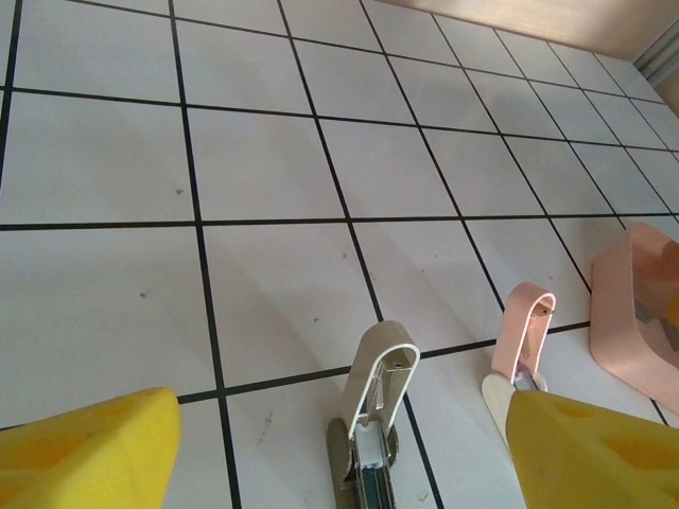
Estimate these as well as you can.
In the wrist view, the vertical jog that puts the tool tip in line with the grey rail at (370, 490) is 4.2 inches down.
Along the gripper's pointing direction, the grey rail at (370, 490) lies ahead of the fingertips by 2.1 inches.
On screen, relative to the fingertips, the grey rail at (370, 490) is lower.
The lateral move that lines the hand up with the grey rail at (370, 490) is 0.5 inches to the right.
